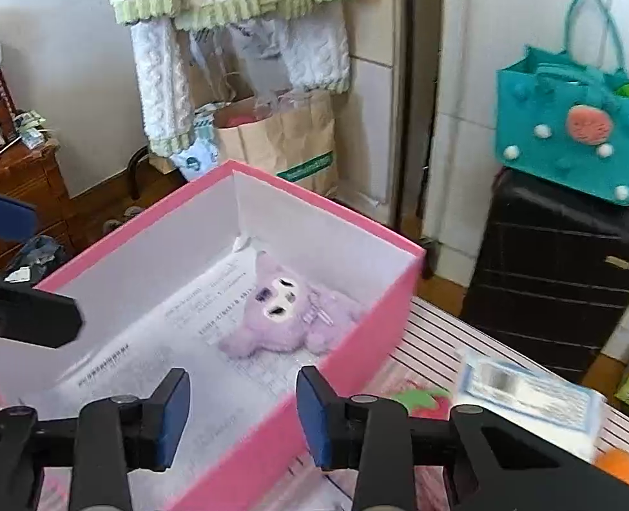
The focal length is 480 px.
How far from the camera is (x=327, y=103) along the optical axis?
47.00 inches

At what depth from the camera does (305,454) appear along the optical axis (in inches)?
13.15

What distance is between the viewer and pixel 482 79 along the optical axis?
0.93 metres

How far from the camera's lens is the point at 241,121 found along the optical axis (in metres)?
1.21

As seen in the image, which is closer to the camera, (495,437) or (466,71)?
(495,437)

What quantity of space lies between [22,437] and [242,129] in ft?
3.52

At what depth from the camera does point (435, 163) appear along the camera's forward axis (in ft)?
3.69

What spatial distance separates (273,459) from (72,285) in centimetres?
19.9

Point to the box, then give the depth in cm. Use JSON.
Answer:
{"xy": [368, 328], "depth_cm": 31.3}

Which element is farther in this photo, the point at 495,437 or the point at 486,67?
the point at 486,67

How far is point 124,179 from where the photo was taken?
157.4cm

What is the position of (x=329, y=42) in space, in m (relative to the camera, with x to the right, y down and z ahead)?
(0.052, -0.536, 1.137)

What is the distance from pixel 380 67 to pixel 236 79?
0.57 meters

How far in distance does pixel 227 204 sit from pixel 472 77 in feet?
2.40

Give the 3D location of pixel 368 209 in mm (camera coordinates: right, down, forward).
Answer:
(169, -142, 1493)

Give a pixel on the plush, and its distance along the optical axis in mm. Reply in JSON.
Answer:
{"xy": [283, 318], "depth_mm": 383}

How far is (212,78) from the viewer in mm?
1458

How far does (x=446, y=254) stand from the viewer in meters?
1.26

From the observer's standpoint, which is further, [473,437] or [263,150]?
[263,150]
